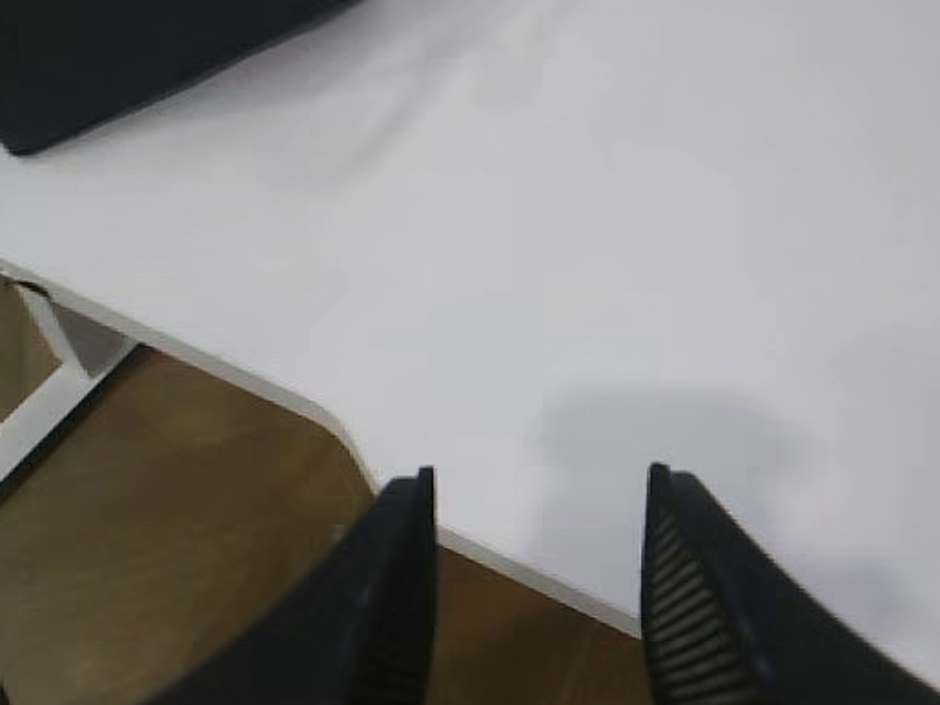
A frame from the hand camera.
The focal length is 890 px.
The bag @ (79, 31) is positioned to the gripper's left.
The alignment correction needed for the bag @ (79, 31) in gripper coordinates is 20.8 cm left and 3.2 cm up.
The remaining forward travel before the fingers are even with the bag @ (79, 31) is 35.1 cm.
